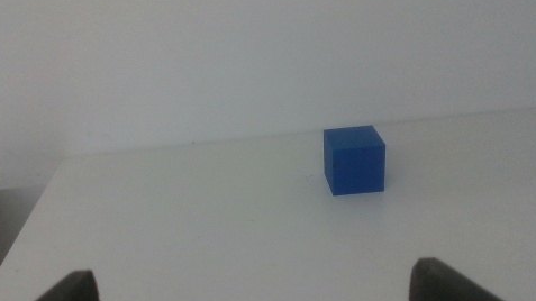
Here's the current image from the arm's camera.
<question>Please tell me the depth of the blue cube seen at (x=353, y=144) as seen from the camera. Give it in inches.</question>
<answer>approximately 19.0 inches</answer>
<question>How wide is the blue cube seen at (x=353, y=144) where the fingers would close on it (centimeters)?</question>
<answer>approximately 5.5 centimeters</answer>
